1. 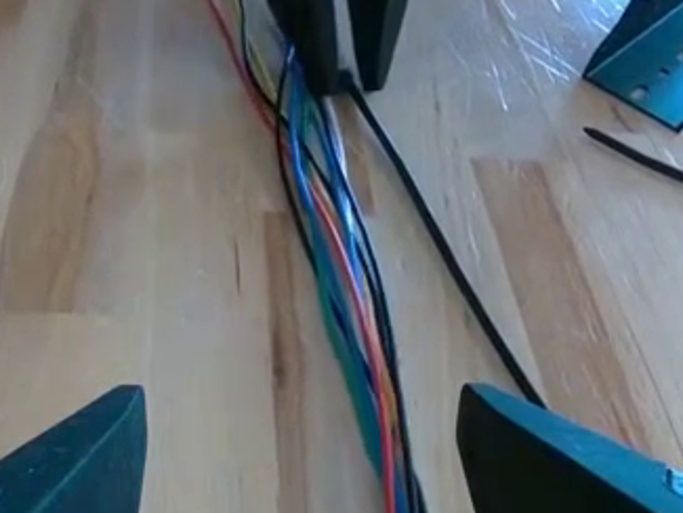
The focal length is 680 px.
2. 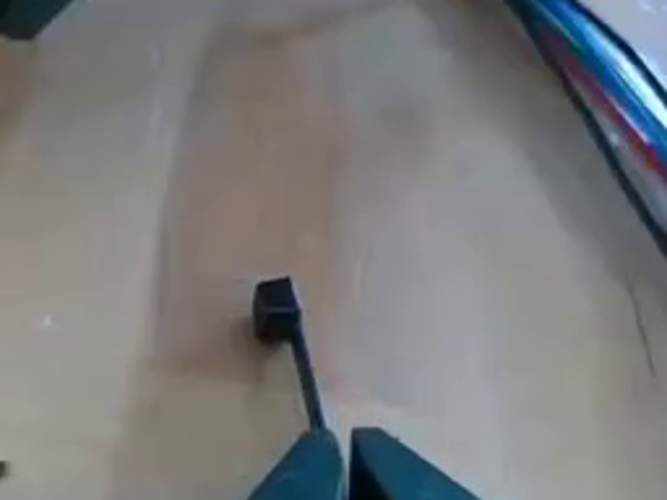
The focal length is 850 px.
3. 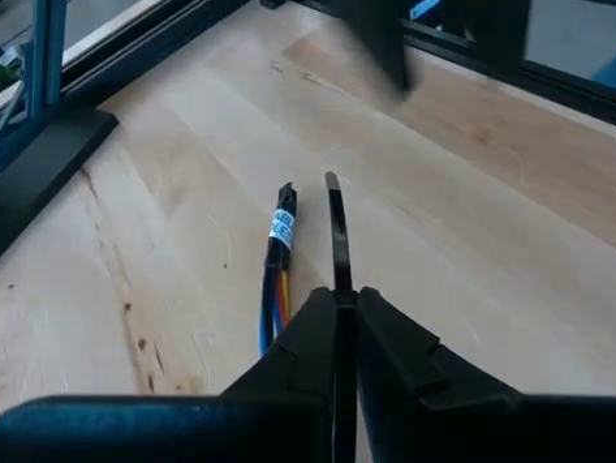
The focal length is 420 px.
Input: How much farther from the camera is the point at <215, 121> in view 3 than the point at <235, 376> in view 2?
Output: 6.8 in
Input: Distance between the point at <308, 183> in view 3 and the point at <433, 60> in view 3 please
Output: 4.3 in
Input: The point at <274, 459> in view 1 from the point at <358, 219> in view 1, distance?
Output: 3.9 in
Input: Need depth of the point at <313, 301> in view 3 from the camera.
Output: 3.7 in
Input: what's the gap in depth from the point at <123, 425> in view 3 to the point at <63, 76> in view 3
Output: 13.4 in
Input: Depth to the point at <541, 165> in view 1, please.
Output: 11.7 in
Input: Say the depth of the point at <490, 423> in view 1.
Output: 3.8 in
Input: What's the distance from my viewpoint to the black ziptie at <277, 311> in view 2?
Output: 4.9 in
